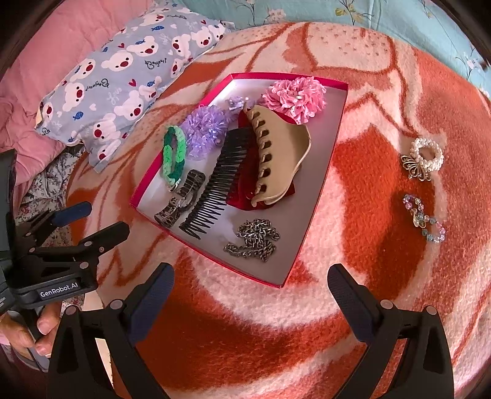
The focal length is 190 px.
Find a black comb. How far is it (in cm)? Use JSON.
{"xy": [210, 205], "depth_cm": 20.2}
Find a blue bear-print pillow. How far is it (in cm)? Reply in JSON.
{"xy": [101, 110], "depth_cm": 27.0}
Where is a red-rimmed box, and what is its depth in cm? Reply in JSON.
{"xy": [290, 215], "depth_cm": 18.0}
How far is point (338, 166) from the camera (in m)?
0.194
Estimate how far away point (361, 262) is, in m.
0.156
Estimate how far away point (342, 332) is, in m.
0.130
